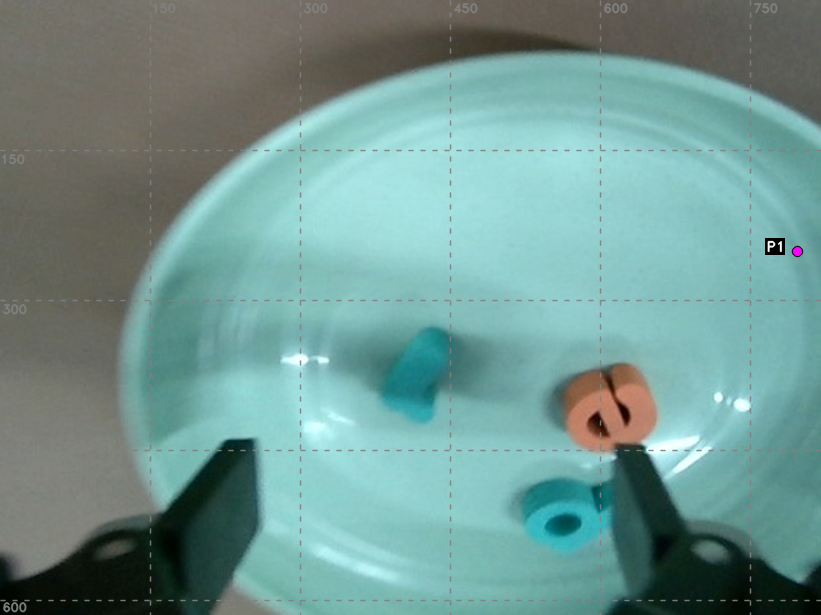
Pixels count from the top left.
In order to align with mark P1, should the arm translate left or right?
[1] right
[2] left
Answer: 1
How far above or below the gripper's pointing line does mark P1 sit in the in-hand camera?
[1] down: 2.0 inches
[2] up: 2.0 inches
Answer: 2
